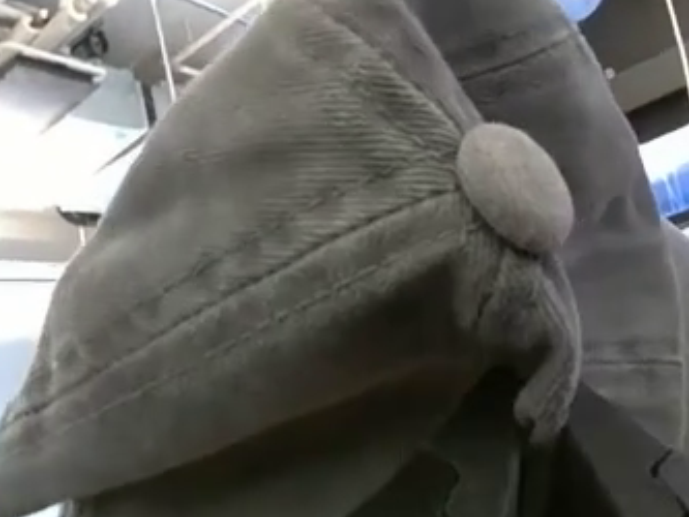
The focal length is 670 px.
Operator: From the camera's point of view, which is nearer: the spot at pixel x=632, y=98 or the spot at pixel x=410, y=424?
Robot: The spot at pixel x=410, y=424, I think.
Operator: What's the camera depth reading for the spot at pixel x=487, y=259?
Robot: I'd say 92 mm.
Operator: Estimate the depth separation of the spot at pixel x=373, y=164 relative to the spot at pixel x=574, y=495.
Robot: Just about 26 mm.
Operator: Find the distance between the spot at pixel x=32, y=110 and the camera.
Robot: The depth is 3389 mm.
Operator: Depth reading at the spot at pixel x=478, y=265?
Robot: Approximately 92 mm.
